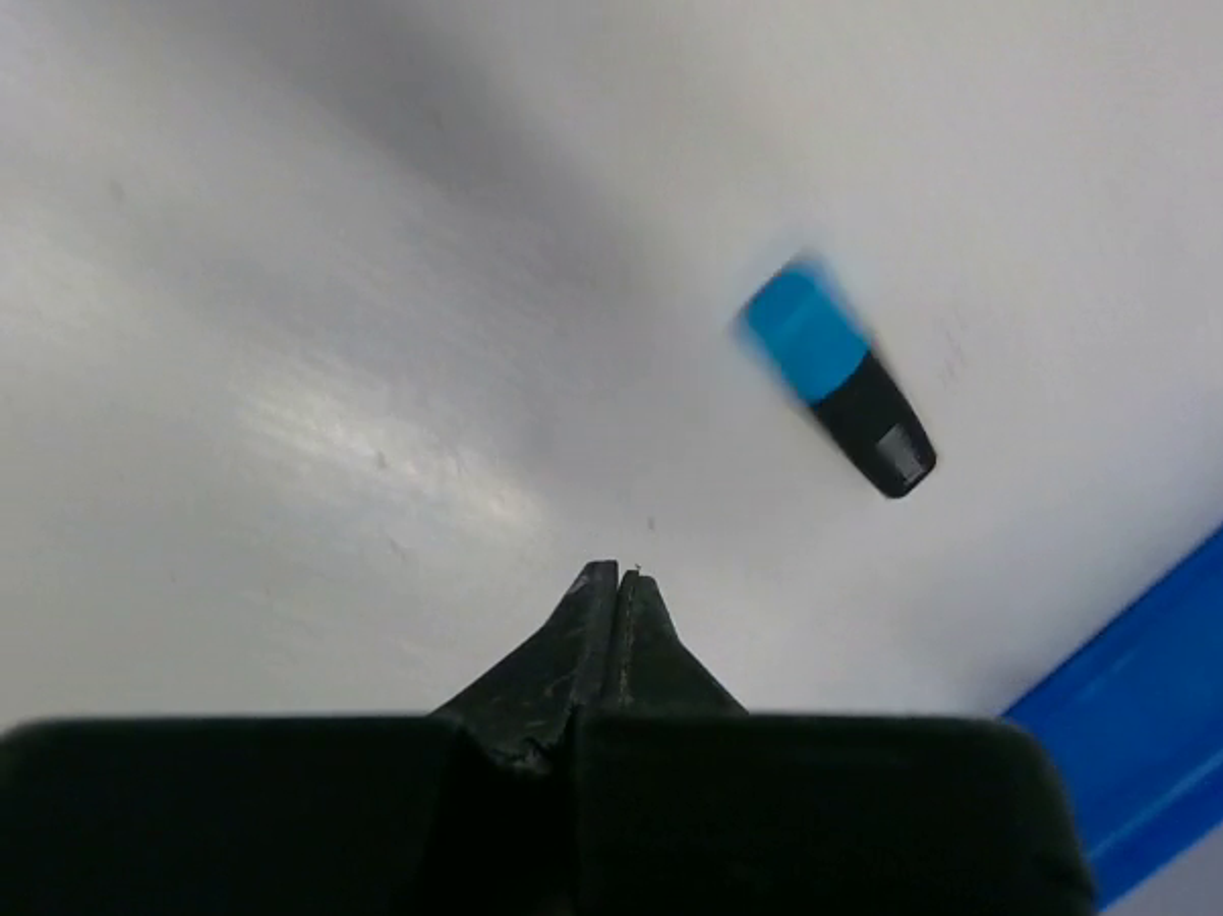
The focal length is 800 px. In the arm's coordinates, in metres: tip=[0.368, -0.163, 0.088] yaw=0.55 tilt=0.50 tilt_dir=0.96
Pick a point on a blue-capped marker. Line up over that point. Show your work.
Blue-capped marker: pixel (798, 316)
Where the gripper would land: (495, 391)
Error right in the image ≈ 0.085 m
Error up in the image ≈ 0.005 m
Image right, in the arm's axes = (cos(yaw), sin(yaw)) = (cos(0.55), sin(0.55)) = (0.853, 0.523)
Image up, in the arm's axes = (-sin(yaw), cos(yaw)) = (-0.523, 0.853)
Move = error right · image right + error up · image up = 0.085 · (0.853, 0.523) + 0.005 · (-0.523, 0.853) = (0.070, 0.049) m
Goal = tip + move = (0.368, -0.163) + (0.070, 0.049) = (0.438, -0.114) m
Length of the move = √(0.070² + 0.049²) = 0.085 m
Lined up already (within 0.02 m)? 0.085 ≥ 0.02, so no
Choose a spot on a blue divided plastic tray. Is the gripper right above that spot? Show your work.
Blue divided plastic tray: pixel (1169, 721)
Where the gripper would land: (495, 391)
Error right in the image ≈ 0.321 m
Error up in the image ≈ -0.255 m
Image right, in the arm's axes = (cos(yaw), sin(yaw)) = (cos(0.55), sin(0.55)) = (0.853, 0.523)
Image up, in the arm's axes = (-sin(yaw), cos(yaw)) = (-0.523, 0.853)
Move = error right · image right + error up · image up = 0.321 · (0.853, 0.523) + (-0.255) · (-0.523, 0.853) = (0.407, -0.050) m
Goal = tip + move = (0.368, -0.163) + (0.407, -0.050) = (0.775, -0.213) m
Length of the move = √(0.407² + (-0.050)²) = 0.410 m
Lined up (within 0.02 m)? 0.410 ≥ 0.02, so no
